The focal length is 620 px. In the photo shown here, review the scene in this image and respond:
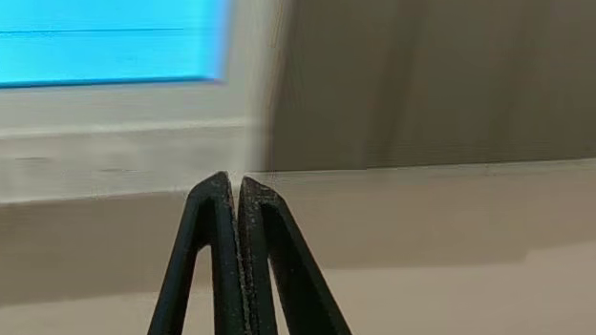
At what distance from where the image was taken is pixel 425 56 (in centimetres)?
13.8

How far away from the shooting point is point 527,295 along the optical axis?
0.738 feet

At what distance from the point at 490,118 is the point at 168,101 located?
76 millimetres

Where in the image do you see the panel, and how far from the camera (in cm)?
(31, 109), 11.0 cm

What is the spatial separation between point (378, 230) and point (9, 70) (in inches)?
4.45

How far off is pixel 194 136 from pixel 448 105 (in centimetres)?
5.8

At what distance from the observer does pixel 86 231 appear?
147 millimetres

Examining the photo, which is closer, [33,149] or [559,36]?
[33,149]

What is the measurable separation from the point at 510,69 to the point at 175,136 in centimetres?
7.6

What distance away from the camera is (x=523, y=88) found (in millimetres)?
152

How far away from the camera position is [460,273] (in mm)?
207

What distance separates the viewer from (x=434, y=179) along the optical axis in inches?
7.08

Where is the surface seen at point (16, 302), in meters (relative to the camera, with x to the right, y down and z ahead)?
(-0.073, 0.035, 0.151)

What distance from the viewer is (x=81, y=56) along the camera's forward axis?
0.109 meters

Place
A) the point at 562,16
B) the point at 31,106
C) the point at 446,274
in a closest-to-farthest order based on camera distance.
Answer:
the point at 31,106 → the point at 562,16 → the point at 446,274

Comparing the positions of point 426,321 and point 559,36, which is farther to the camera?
point 426,321

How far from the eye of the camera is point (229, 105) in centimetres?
12.5

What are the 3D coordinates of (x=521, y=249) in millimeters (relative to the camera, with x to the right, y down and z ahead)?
(69, 27, 210)
